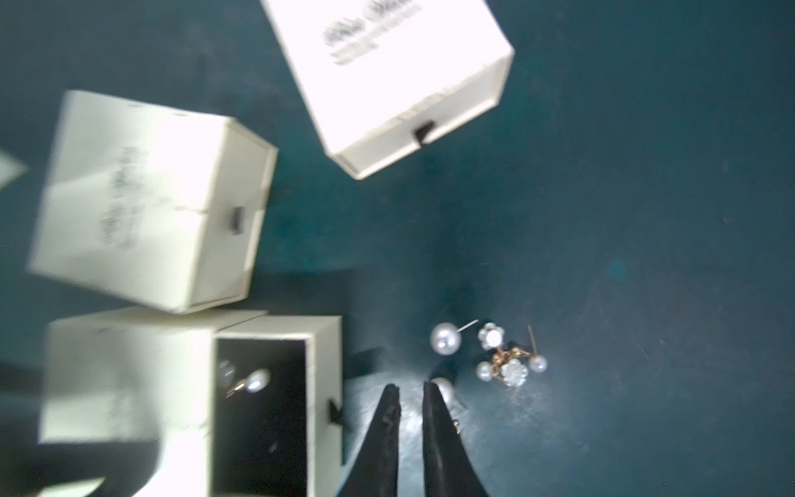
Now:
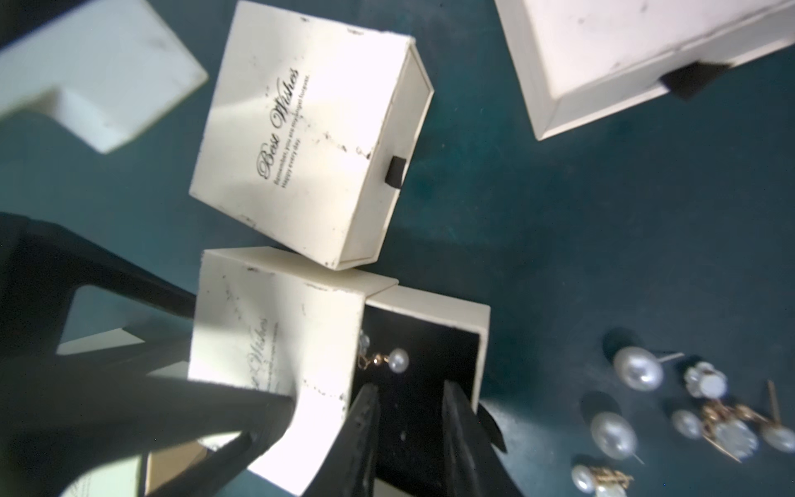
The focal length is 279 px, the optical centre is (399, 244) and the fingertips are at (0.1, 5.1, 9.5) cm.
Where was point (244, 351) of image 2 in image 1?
[102, 410]
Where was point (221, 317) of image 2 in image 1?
[75, 383]
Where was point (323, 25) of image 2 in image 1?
[155, 110]
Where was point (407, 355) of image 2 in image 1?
[269, 374]
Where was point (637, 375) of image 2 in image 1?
[443, 343]
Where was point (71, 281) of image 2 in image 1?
out of view
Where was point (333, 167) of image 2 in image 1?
[173, 225]
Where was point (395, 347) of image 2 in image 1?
[255, 369]
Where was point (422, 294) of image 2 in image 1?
[283, 318]
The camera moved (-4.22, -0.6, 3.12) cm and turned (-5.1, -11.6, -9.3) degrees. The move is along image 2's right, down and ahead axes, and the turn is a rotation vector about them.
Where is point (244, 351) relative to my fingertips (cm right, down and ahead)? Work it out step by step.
Same point in image 1: (102, 410)
Lens distortion: small
Without the rotation = (102, 410) rotated by (5.1, 11.6, 9.3) degrees = (194, 319)
Parallax in x = 194 - 244 = -50 px
Pixels from centre = 194 - 399 = -205 px
Depth = (focal length * move right - pixels from centre * move ahead) / parallax = (279 * (-4.22) - (-205) * 3.12) / (-50) = (-1177.38 - (-639.6)) / (-50) = -537.78 / (-50) = 10.8 cm
Right of the camera ≈ -6.0 cm
Down from the camera ≈ 3.8 cm
From the fingertips = (right, down, depth) - fingertips = (-6.0, 3.8, 10.8) - (0.1, 5.1, 9.5) = (-6.1, -1.3, 1.3) cm
Is that point where the fingertips would close? no
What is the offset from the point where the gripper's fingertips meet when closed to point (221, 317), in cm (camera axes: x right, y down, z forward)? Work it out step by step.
Same point in image 1: (75, 383)
Lens distortion: small
Without the rotation = (75, 383) rotated by (5.1, 11.6, 9.3) degrees = (178, 293)
Parallax in x = 178 - 221 = -43 px
Pixels from centre = 178 - 399 = -221 px
Depth = (focal length * move right - pixels from centre * move ahead) / parallax = (279 * (-4.22) - (-221) * 3.12) / (-43) = (-1177.38 - (-689.52)) / (-43) = -487.86 / (-43) = 11.3 cm
Right of the camera ≈ -7.2 cm
Down from the camera ≈ 2.8 cm
From the fingertips = (right, down, depth) - fingertips = (-7.2, 2.8, 11.3) - (0.1, 5.1, 9.5) = (-7.3, -2.3, 1.8) cm
Is that point where the fingertips would close? no
